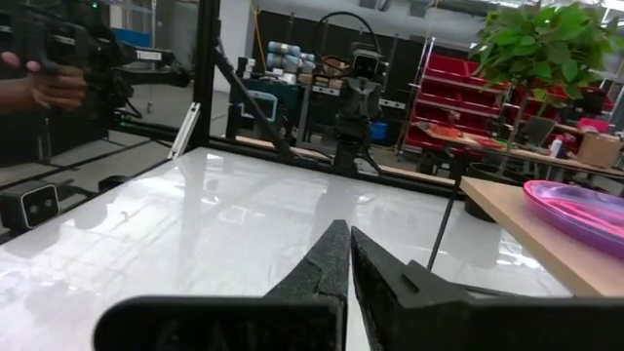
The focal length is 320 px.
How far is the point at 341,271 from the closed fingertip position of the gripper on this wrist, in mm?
40

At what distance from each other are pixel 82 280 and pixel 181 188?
246 millimetres

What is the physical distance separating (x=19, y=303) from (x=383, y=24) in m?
3.786

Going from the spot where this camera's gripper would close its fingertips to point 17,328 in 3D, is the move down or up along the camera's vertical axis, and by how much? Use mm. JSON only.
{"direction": "down", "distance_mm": 100}

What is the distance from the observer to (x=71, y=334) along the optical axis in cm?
24.8

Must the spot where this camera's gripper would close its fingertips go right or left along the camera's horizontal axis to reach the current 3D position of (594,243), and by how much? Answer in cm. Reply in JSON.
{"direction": "right", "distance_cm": 19.4}

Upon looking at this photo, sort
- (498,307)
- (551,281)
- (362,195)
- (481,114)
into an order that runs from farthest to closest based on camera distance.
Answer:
(481,114) > (362,195) > (551,281) > (498,307)

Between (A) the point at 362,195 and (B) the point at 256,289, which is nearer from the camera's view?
(B) the point at 256,289

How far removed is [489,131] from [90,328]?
372.4 centimetres

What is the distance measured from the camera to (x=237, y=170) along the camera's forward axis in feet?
2.188

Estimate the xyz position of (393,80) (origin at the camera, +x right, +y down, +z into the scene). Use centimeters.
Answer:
(88.5, -107.7, 353.1)

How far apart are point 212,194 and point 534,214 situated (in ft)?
1.479

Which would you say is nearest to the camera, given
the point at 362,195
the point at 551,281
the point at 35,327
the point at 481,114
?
the point at 35,327

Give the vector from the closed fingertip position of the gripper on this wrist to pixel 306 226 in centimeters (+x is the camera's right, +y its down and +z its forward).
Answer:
(-2.2, 5.9, 38.1)

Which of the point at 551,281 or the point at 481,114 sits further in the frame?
the point at 481,114

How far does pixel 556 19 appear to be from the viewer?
0.484 m

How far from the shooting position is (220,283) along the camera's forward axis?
13.26 inches

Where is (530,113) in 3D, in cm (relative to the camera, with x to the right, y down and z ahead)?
(216.7, -63.2, 313.6)

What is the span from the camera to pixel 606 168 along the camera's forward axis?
247.9 centimetres

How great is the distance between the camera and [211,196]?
1.731 feet

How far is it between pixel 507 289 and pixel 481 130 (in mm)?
3345

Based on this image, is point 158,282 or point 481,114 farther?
point 481,114

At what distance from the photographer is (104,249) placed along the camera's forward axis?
1.155 ft

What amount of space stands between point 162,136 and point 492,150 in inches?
97.59

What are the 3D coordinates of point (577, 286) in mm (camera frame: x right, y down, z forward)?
(161, 67, 192)

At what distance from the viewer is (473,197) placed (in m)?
0.332

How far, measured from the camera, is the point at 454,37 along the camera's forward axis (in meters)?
3.363
